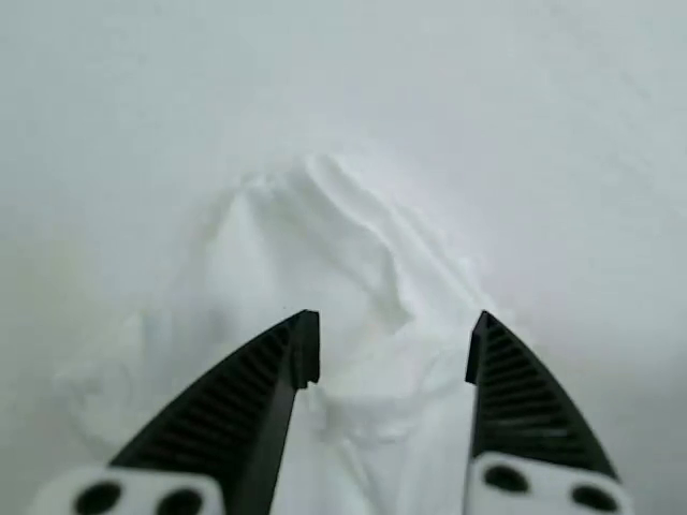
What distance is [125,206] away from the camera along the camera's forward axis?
0.21m

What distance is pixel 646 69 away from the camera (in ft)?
0.63

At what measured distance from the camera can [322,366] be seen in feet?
0.69

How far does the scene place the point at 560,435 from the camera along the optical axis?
85 millimetres

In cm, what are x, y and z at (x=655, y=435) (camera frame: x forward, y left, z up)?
(20.4, -13.1, -7.4)

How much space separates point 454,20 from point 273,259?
122mm

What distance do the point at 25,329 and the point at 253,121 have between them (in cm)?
13.9

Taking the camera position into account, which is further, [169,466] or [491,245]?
[491,245]

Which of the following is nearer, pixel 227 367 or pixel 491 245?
pixel 227 367

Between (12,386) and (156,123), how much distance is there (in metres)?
0.14

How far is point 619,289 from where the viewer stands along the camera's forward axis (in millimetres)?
200

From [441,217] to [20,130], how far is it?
7.31 inches

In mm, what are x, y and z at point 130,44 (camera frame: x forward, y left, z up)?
(205, 89, 90)

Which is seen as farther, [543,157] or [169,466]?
[543,157]

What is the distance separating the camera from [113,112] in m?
0.21

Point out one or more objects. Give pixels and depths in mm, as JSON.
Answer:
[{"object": "crumpled white shirt", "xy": [344, 237], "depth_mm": 206}]

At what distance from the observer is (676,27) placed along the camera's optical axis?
190 millimetres

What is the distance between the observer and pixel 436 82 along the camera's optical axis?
198 millimetres
